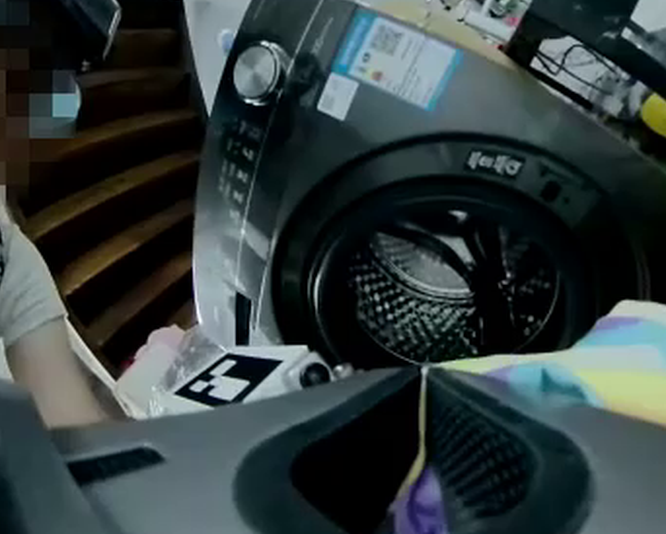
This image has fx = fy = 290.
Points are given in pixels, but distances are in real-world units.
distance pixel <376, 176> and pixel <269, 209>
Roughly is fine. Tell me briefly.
Pixel <376, 176> and pixel <269, 209> sit about 13cm from each other.

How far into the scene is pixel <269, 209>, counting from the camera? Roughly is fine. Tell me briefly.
The camera sees pixel <269, 209> at a depth of 35cm.

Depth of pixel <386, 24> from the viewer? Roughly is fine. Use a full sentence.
From where the picture was taken, pixel <386, 24> is about 21cm away.

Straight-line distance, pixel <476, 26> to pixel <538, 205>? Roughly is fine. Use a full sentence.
In the real scene, pixel <476, 26> and pixel <538, 205> are separated by 77cm, point to point.

